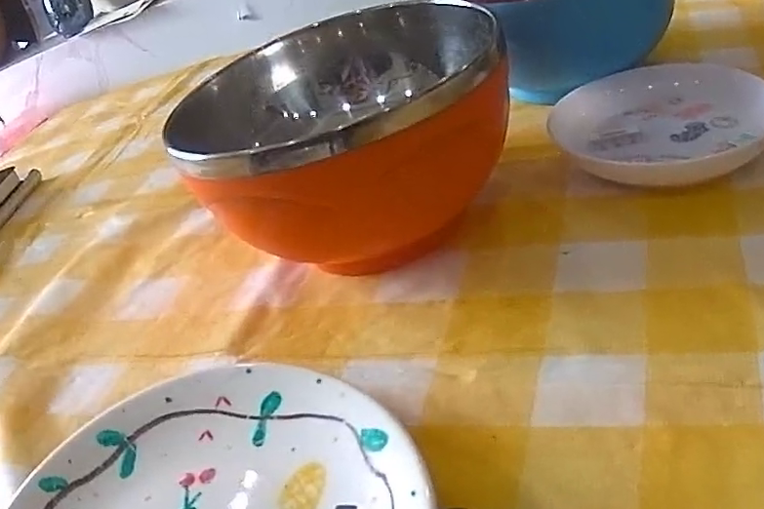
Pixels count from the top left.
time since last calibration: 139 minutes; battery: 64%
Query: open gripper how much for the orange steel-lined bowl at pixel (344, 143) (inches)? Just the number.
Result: 4.1
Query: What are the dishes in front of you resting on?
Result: The dishes are on a yellow and white checked tablecloth.
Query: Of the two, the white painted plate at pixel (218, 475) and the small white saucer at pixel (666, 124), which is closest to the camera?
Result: white painted plate
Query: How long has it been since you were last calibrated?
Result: It has been 139 minutes since my last calibration.
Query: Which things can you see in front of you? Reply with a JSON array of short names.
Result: ["orange bowl with metal lining", "blue bowl", "small white dish with printed pictures", "white plate with vine pattern", "yellow and white checked tablecloth"]
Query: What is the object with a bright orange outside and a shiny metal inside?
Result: A bowl
